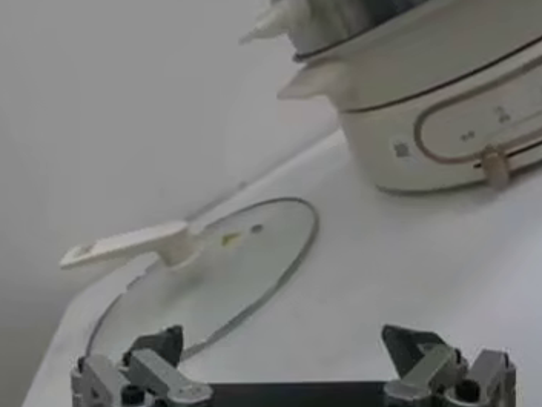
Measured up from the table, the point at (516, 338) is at zero centimetres.
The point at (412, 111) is eight centimetres above the table.
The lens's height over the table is twenty centimetres.
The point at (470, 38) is twelve centimetres above the table.
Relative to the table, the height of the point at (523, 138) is four centimetres.
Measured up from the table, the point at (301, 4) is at nineteen centimetres.
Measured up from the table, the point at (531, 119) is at five centimetres.
